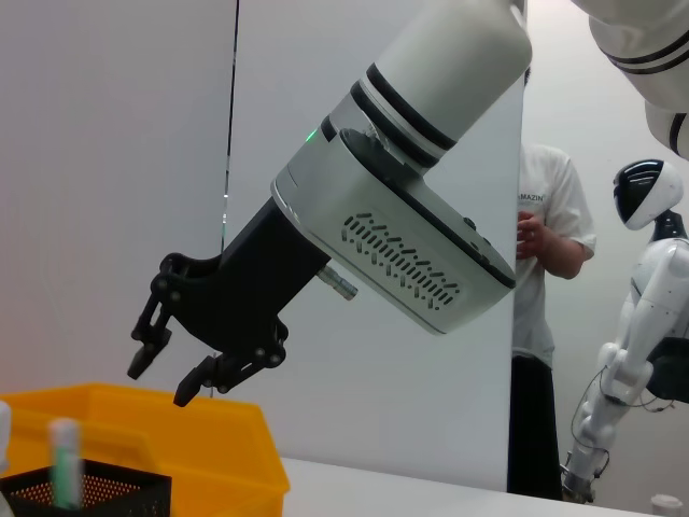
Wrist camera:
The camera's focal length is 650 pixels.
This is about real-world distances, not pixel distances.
Q1. Tell me the distance between the spot at pixel column 361, row 417 and the spot at pixel column 560, row 67.
A1. 205.2 cm.

Q2. Can you tell if the spot at pixel column 361, row 417 is closer to the camera than the spot at pixel column 206, row 460? Write 1 for yes and 0 for no.
A2. 0

Q3. How far back from the lens is the spot at pixel column 94, row 323?
A3. 69.9 cm.

Q4. From this vantage point, how far off is the spot at pixel column 668, row 273?
A4. 173.2 cm.

Q5. What's the range from the camera to the spot at pixel column 178, row 428?
A5. 56.6 cm.

Q6. I'd like to know the distance between the spot at pixel column 668, row 273 and the spot at pixel column 178, row 428.
A6. 154.0 cm.

Q7. Who's farther from the camera here, the spot at pixel column 107, row 340 or the spot at pixel column 560, row 67?
A7. The spot at pixel column 560, row 67.

